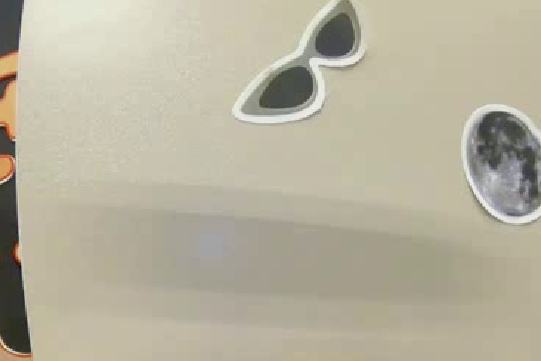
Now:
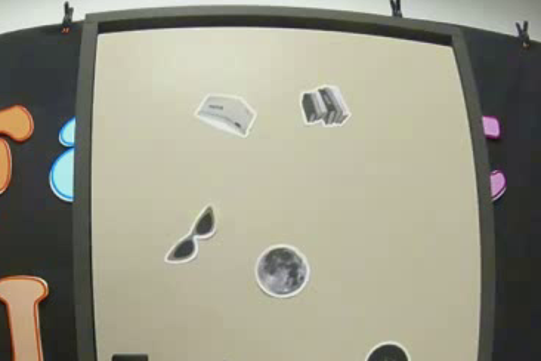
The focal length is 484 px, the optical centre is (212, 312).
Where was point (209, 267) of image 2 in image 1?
[341, 142]
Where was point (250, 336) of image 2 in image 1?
[438, 299]
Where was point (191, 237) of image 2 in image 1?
[295, 81]
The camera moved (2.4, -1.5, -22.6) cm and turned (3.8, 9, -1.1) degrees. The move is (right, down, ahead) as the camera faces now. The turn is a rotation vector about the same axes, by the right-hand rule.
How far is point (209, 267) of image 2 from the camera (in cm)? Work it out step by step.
Same point in image 1: (341, 142)
Lens distortion: too large to triangulate
Depth by eye: about 39.5 cm
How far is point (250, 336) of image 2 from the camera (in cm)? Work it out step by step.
Same point in image 1: (438, 299)
Lens distortion: too large to triangulate
Depth by eye: about 40.1 cm
